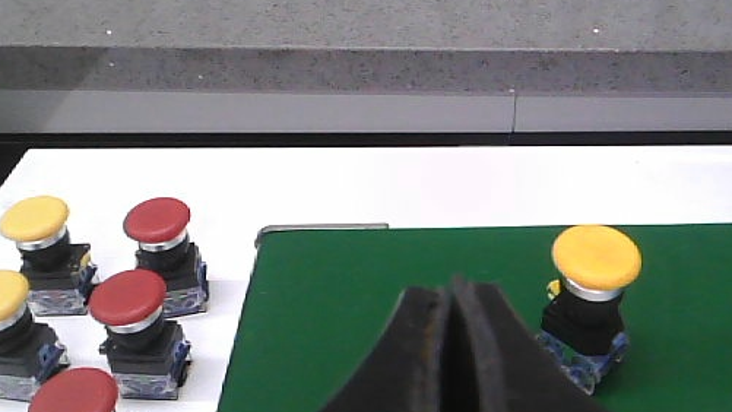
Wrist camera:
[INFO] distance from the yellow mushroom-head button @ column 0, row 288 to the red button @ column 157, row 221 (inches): 3.3
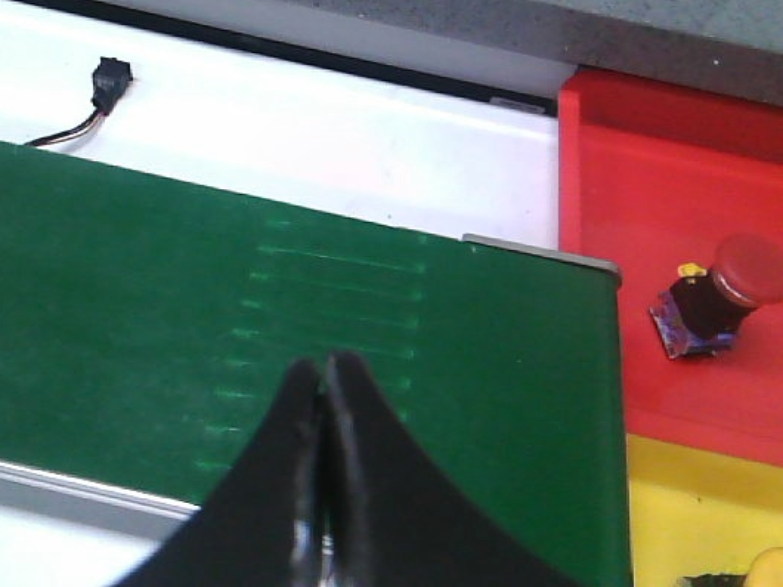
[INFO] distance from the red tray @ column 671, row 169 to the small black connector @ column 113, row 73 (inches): 14.9
